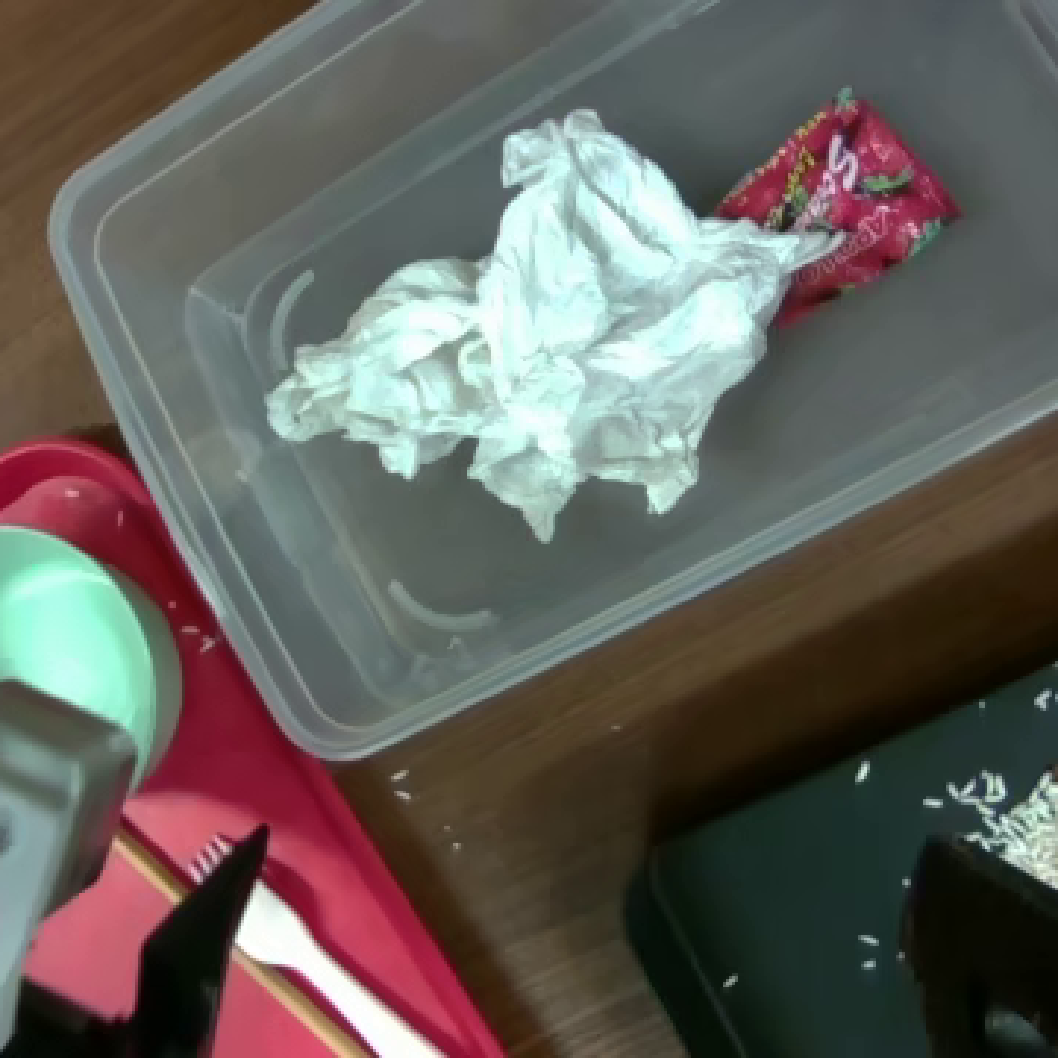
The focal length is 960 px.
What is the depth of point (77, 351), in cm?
38.3
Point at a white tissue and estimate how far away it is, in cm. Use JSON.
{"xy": [562, 348], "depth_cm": 30.4}
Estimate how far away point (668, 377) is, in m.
0.30
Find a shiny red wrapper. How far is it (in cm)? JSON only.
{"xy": [844, 180], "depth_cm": 30.6}
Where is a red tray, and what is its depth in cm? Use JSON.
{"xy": [236, 780], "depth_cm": 36.3}
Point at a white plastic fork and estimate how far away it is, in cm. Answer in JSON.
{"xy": [274, 938], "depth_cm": 35.3}
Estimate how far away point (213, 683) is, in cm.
36.5
